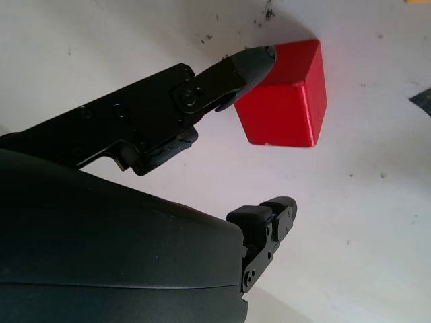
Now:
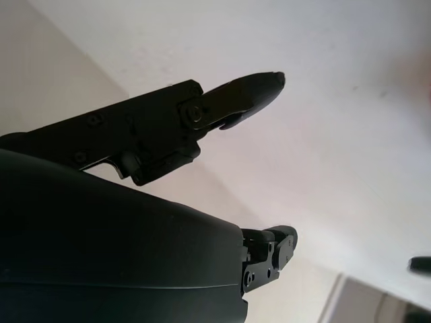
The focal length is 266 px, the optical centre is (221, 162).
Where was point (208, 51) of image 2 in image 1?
[201, 165]
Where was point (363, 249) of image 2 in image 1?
out of view
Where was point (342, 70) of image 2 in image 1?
[334, 163]
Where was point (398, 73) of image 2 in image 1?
[392, 156]
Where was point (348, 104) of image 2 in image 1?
[353, 191]
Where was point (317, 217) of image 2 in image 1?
[367, 311]
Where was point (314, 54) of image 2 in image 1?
[301, 153]
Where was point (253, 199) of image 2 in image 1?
[288, 298]
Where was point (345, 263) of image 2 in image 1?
out of view
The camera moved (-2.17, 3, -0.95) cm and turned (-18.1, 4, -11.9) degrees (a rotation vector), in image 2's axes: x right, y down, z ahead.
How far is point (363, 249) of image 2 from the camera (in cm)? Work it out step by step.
Match in image 1: out of view, so can't triangulate
Estimated depth: about 53.6 cm
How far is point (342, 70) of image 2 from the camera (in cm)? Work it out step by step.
Match in image 1: (334, 163)
Lens distortion: small
Without the rotation = (334, 163) rotated by (18.1, -4, 11.9) degrees = (322, 100)
Disparity in y = 100 - 70 = 30 px
Pixels from centre = 100 - 162 = -62 px
Depth = (focal length * move down - pixels from centre * move ahead) / disparity = (266 * 3 - (-62) * (-0.95)) / 30 = (798 - 58.9) / 30 = 739.1 / 30 = 24.6 cm
